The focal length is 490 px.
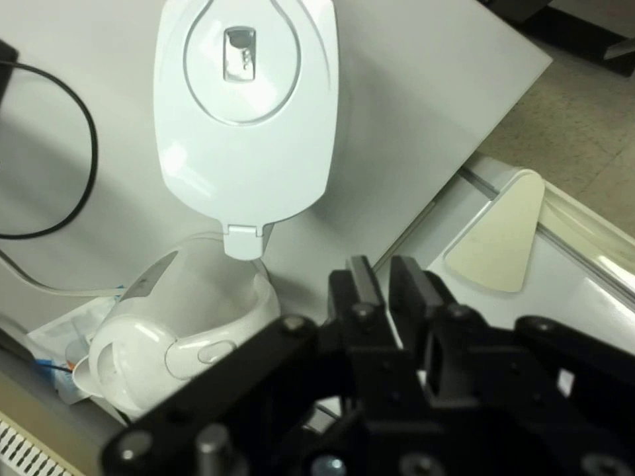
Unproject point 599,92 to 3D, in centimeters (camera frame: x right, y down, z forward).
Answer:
(74.2, -38.5, 132.5)

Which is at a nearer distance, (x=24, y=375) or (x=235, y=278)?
(x=235, y=278)

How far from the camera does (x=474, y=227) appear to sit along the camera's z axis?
20.78 inches

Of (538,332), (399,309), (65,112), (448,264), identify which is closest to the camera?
(538,332)

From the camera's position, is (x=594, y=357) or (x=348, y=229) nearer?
(x=594, y=357)

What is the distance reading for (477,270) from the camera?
1.779ft

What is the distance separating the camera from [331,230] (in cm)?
67.5

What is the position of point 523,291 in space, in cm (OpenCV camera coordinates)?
(22.3, 5.8, 54.0)

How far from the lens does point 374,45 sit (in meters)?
0.61

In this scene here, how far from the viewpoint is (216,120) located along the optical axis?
0.36 metres

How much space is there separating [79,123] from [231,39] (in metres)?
0.42

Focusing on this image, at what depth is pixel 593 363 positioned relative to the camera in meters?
0.11

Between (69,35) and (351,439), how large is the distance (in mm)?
712

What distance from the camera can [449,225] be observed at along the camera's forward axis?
594mm

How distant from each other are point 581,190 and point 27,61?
4.453 feet

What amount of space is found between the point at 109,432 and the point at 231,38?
24.92 inches

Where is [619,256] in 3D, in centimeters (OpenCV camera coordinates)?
(29.9, 1.9, 50.0)

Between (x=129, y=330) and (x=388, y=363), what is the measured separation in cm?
43.4

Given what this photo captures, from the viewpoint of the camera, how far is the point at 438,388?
125 mm

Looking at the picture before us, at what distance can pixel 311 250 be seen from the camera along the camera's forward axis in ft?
2.23

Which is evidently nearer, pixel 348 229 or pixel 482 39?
pixel 482 39

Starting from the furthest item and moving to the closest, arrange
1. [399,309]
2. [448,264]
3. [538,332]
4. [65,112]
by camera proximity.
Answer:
1. [65,112]
2. [448,264]
3. [399,309]
4. [538,332]

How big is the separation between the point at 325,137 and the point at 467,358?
278 millimetres
